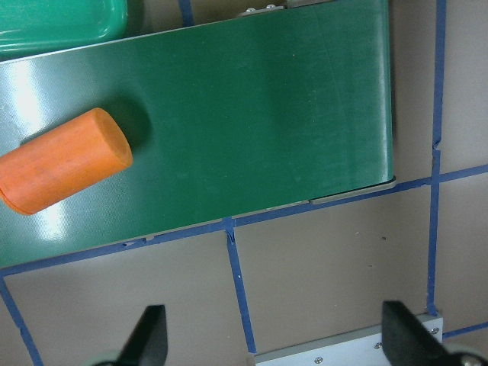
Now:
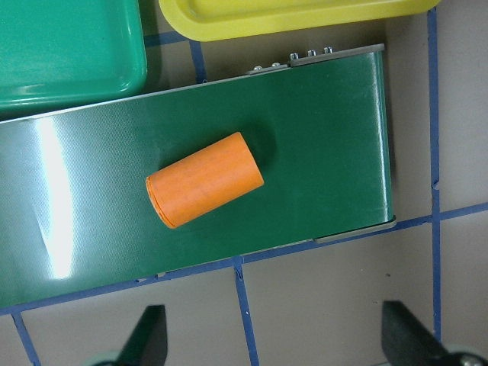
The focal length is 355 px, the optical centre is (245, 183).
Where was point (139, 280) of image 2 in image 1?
[127, 244]
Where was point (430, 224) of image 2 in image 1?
[429, 186]
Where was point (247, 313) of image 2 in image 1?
[239, 276]
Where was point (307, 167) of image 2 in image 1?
[304, 123]
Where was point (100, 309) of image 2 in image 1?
[87, 273]
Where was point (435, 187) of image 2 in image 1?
[436, 148]
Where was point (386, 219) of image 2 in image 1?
[385, 180]
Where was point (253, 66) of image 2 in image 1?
[245, 8]
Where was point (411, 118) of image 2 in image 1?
[415, 73]
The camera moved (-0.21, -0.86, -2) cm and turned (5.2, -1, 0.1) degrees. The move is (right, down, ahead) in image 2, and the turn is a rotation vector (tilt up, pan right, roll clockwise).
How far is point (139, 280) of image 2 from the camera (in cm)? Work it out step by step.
Match in image 1: (127, 244)
Lens distortion: small
Corrected for the turn = (127, 244) rotated by (-5.2, 1, -0.1) degrees = (132, 278)
Disparity in x = 132 - 139 = -7 px, too small to triangulate
Depth: about 38.6 cm
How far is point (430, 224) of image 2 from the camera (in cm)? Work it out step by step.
Match in image 1: (429, 186)
Lens distortion: small
Corrected for the turn = (429, 186) rotated by (-5.2, 1, -0.1) degrees = (438, 218)
Disparity in x = 438 - 430 = 8 px, too small to triangulate
Depth: about 41.3 cm
